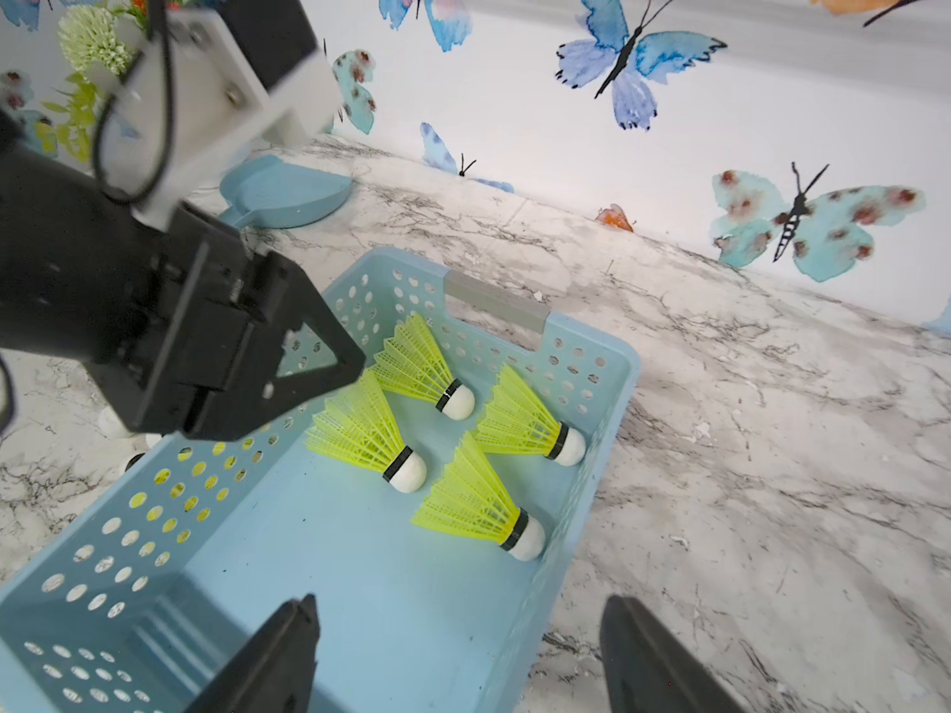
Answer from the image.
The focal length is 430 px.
What distance is the light blue storage box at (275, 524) from the robot's fingertips?
22.5 centimetres
Determine the left-right offset of the eighth shuttlecock at (519, 428) from the fingertips.
4.6 centimetres right
